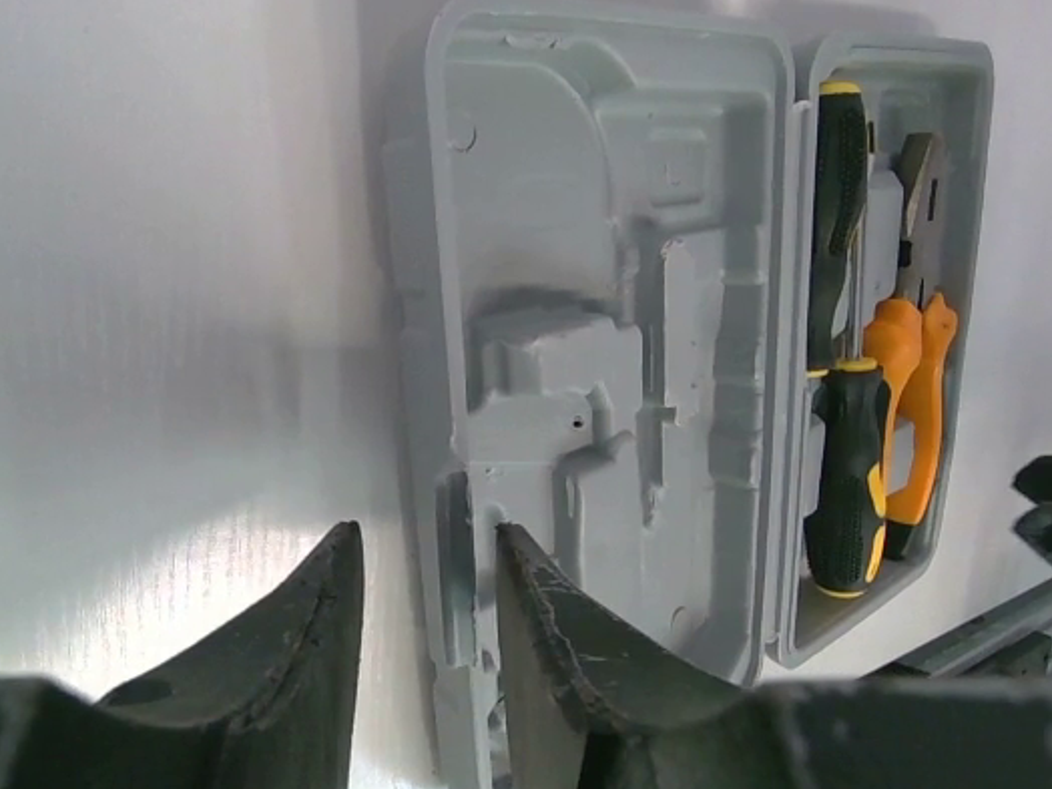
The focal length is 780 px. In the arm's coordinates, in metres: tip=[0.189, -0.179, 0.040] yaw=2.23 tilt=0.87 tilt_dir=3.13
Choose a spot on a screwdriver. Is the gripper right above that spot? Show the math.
Screwdriver: at (846, 524)
Where the gripper would land: (347, 506)
Error right in the image ≈ 0.181 m
Error up in the image ≈ -0.037 m
Image right, in the arm's axes = (cos(yaw), sin(yaw)) = (cos(2.23), sin(2.23)) = (-0.612, 0.790)
Image up, in the arm's axes = (-sin(yaw), cos(yaw)) = (-0.790, -0.612)
Move = error right * image right + error up * image up = 0.181 * (-0.612, 0.790) + (-0.037) * (-0.790, -0.612) = (-0.082, 0.166) m
Target = tip + move = (0.189, -0.179) + (-0.082, 0.166) = (0.107, -0.013) m
Length of the move = sqrt((-0.082)^2 + 0.166^2) = 0.185 m
Lined up (within 0.02 m)? 0.185 >= 0.02, so no
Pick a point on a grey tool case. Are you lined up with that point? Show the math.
Grey tool case: at (601, 163)
Where the gripper would land: (347, 506)
Error right in the image ≈ 0.070 m
Error up in the image ≈ 0.075 m
Image right, in the arm's axes = (cos(yaw), sin(yaw)) = (cos(2.23), sin(2.23)) = (-0.612, 0.790)
Image up, in the arm's axes = (-sin(yaw), cos(yaw)) = (-0.790, -0.612)
Move = error right * image right + error up * image up = 0.070 * (-0.612, 0.790) + 0.075 * (-0.790, -0.612) = (-0.102, 0.009) m
Target = tip + move = (0.189, -0.179) + (-0.102, 0.009) = (0.087, -0.170) m
Length of the move = sqrt((-0.102)^2 + 0.009^2) = 0.102 m
Lined up (within 0.02 m)? 0.102 >= 0.02, so no
